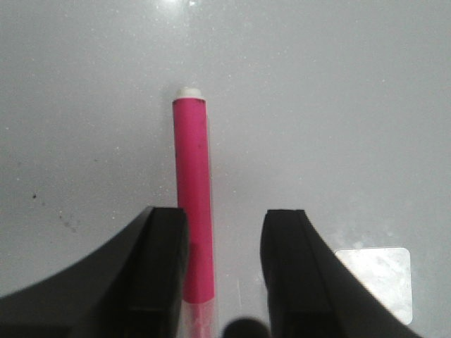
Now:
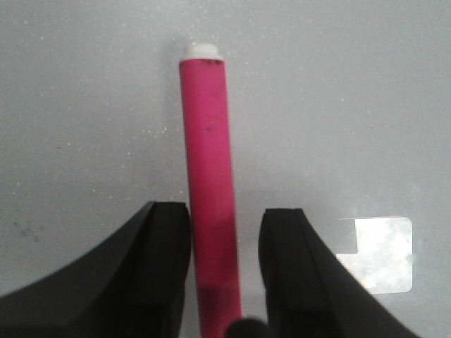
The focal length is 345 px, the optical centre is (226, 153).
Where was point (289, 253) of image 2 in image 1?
on the gripper
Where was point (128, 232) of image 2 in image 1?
on the gripper
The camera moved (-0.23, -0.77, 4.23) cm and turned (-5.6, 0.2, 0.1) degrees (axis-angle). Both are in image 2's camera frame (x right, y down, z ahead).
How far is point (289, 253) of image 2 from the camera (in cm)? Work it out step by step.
In image 1: it moves with the camera, so can't triangulate
Depth ≈ 9.0 cm
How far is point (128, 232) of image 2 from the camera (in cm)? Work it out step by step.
In image 1: it moves with the camera, so can't triangulate
Depth ≈ 9.2 cm
